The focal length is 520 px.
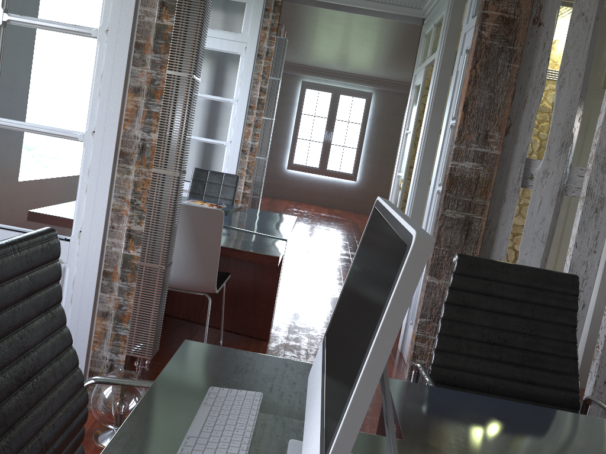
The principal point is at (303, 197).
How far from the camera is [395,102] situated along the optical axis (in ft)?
38.0

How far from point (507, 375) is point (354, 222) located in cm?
831

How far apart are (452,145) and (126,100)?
52.5 inches

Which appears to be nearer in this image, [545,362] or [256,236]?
[545,362]

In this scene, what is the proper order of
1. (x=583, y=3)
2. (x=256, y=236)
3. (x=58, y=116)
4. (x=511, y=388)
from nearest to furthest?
1. (x=511, y=388)
2. (x=583, y=3)
3. (x=58, y=116)
4. (x=256, y=236)

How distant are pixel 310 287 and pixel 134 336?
281cm

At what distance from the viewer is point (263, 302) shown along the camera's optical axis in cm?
339

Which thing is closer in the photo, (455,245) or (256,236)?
(455,245)

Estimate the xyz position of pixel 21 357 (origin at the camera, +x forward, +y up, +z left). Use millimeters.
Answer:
(1002, -307, 539)

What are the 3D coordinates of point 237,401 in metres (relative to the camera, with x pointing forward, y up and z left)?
(1.09, -0.42, 0.14)

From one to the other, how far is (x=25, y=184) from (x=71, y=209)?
22 cm

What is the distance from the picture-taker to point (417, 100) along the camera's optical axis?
502 cm

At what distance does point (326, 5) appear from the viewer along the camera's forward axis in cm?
568

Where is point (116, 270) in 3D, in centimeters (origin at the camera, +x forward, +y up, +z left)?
(221, -31, 78)

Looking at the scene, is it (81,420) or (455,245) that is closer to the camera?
(81,420)

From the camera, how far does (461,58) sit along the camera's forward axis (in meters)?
3.40

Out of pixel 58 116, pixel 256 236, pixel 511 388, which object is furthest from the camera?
pixel 256 236

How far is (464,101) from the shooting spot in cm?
199

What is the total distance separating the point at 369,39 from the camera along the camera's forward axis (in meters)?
7.84

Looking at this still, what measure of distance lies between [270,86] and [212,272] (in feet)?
9.63

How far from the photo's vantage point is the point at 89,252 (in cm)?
222

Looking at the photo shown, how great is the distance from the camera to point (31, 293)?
1.04 meters

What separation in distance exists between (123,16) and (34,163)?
0.73m
